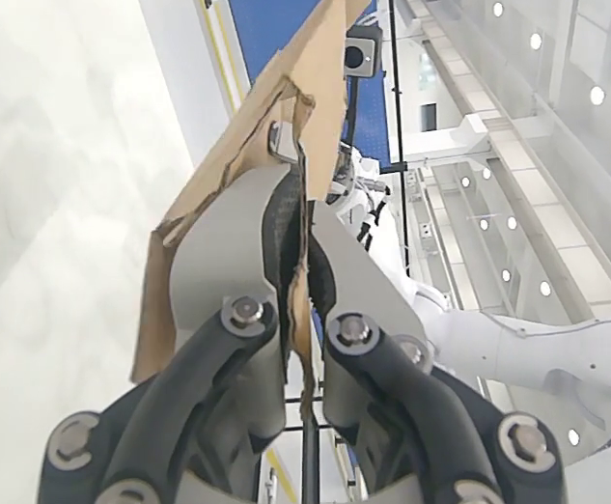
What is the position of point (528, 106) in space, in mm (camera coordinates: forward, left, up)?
(6334, -3169, 2051)

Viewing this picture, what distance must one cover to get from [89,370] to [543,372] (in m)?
0.529

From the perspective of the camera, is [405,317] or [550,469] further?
[405,317]

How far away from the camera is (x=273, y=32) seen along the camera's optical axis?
2.976 metres

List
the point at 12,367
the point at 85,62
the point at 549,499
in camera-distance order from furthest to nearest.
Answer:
the point at 85,62 > the point at 12,367 > the point at 549,499

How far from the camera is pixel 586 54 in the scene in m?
5.159

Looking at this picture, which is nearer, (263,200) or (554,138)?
(263,200)

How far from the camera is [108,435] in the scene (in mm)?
73

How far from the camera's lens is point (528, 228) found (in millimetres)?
6019

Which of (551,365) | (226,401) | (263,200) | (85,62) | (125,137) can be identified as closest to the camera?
(226,401)

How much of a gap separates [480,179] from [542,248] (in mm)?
1605

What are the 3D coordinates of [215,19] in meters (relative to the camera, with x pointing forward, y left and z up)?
(2.932, 0.599, 1.540)

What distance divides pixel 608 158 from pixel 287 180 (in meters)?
6.257

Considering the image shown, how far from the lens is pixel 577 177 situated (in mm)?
5642

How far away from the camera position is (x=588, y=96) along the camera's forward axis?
5412 mm

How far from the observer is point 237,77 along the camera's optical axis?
327.4cm

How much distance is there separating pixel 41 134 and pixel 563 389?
64.8 cm

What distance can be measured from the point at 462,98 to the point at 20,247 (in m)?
7.505

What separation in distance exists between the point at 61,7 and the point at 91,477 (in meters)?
0.420

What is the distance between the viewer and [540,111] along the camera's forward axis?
613.5cm

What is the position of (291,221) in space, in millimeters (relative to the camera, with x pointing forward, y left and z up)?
(123, 4, 8)

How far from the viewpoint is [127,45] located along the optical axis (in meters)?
0.480

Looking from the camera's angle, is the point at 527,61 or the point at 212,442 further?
the point at 527,61
